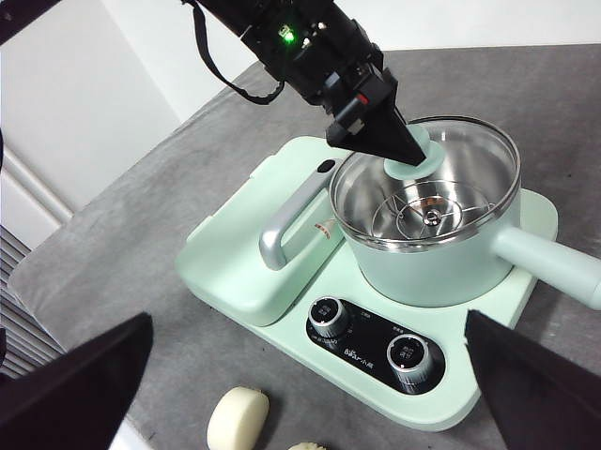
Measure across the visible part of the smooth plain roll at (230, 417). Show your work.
True size ≈ 4.8 cm
Endpoints: (213, 411), (261, 430)
Size in the image = sqrt((261 - 213)^2 + (430 - 411)^2) = 52 px
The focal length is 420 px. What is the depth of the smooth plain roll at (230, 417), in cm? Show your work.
Depth = focal length * true size / size in the image = 420 * 4.8 / 52 = 38.8 cm
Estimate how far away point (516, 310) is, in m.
0.35
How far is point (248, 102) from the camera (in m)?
0.93
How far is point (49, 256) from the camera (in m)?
0.78
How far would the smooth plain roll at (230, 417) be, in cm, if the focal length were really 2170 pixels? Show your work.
Depth = focal length * true size / size in the image = 2170 * 4.8 / 52 = 200.3 cm
